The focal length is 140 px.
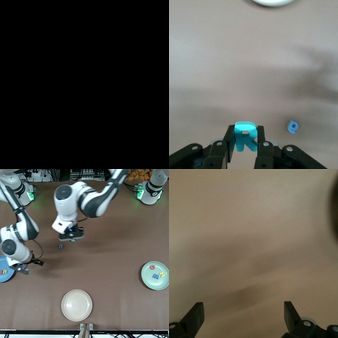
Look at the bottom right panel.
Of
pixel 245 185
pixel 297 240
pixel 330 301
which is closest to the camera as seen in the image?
pixel 245 185

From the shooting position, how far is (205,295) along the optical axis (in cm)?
23.9

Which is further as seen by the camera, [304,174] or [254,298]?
[254,298]

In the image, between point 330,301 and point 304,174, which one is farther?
point 330,301

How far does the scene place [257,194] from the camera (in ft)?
0.693

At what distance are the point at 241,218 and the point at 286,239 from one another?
0.265ft

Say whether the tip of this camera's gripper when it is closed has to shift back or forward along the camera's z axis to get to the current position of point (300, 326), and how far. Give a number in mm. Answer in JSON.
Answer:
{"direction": "back", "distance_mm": 63}

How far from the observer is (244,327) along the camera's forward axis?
257 mm

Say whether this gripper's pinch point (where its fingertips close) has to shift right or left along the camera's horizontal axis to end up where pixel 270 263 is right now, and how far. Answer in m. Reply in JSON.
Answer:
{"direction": "right", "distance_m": 0.041}

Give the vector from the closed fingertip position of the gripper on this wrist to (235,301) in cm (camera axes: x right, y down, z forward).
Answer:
(-2.2, 2.6, 8.1)

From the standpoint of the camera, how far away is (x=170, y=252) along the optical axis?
221 mm

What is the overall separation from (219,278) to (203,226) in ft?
0.298

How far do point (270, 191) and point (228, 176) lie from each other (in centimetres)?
6.7

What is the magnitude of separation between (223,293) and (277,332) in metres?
0.132

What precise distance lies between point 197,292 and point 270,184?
0.217m

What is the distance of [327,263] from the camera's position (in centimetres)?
24.0

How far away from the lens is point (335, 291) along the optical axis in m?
0.253

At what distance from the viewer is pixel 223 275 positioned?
0.234 m

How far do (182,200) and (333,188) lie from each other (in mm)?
237

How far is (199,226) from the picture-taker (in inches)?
8.48

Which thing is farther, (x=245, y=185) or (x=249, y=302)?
(x=249, y=302)

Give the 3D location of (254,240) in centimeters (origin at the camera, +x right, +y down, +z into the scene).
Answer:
(0.1, -2.1, 22.5)

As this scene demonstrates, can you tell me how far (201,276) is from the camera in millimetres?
232

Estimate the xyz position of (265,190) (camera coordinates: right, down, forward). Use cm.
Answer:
(1.8, -9.7, 21.1)

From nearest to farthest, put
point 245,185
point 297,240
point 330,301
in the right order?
point 245,185 < point 297,240 < point 330,301

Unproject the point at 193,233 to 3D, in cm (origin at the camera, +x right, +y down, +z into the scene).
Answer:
(-9.6, -3.1, 21.7)

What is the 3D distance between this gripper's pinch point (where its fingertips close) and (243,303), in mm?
89
